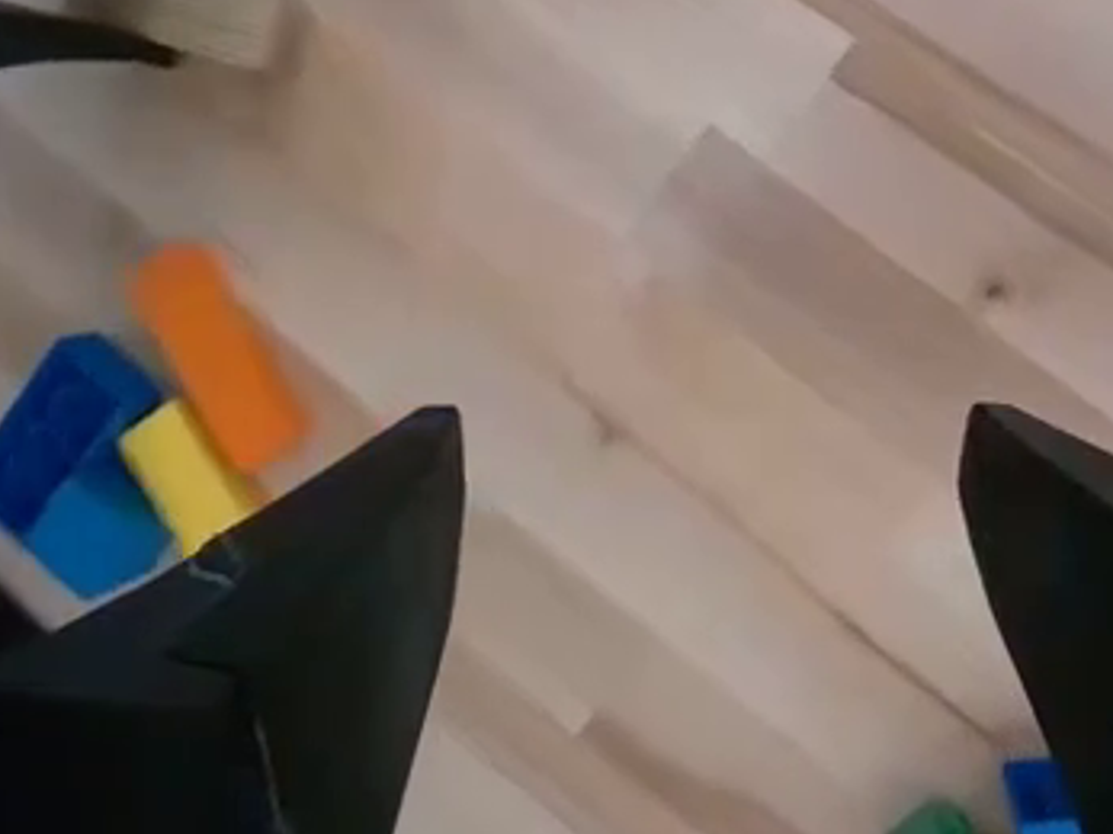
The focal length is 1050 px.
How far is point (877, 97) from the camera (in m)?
0.294
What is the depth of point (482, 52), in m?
0.315
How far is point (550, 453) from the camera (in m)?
0.321
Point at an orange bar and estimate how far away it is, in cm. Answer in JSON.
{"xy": [184, 303], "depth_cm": 32.9}
